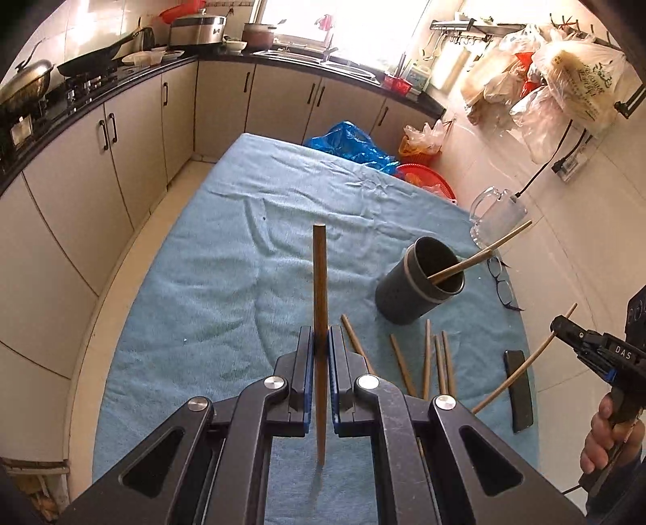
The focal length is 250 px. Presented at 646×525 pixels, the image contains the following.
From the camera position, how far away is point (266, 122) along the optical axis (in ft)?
4.12

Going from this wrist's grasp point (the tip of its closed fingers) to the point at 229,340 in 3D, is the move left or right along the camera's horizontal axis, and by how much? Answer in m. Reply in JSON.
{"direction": "left", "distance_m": 0.099}

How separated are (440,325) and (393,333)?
0.308 feet

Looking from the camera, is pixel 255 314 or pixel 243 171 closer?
pixel 255 314

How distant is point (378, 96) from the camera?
1083 mm

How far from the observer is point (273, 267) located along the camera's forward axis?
0.32 meters

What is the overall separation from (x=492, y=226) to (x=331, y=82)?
1106mm

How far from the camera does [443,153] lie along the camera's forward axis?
1.08m

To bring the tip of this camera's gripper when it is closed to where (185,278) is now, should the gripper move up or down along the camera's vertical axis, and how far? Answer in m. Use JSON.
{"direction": "up", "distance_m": 0.023}

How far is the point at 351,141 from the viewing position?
80.8 centimetres

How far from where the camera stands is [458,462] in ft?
0.14

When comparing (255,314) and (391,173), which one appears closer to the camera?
(255,314)

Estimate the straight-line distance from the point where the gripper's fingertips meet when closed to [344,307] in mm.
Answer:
187

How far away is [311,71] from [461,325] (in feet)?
4.34

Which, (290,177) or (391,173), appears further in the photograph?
(391,173)

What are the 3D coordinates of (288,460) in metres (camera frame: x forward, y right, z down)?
(0.191, -0.033, 0.189)

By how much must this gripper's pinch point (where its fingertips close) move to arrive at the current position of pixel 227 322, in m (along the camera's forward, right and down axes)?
(0.126, -0.104, 0.024)

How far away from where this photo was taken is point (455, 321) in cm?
36.0

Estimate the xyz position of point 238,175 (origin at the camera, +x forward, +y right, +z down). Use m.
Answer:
(0.400, -0.146, -0.166)

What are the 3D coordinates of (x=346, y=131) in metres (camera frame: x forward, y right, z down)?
(0.821, 0.093, -0.512)

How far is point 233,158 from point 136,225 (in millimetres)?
940

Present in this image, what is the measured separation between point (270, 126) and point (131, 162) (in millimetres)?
819

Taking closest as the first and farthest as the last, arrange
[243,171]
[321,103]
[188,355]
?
[188,355] < [243,171] < [321,103]

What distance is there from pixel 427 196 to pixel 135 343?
640 millimetres

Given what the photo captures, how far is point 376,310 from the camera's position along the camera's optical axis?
32.7 centimetres

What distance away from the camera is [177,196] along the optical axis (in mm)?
1243

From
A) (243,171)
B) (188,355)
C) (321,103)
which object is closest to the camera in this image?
(188,355)
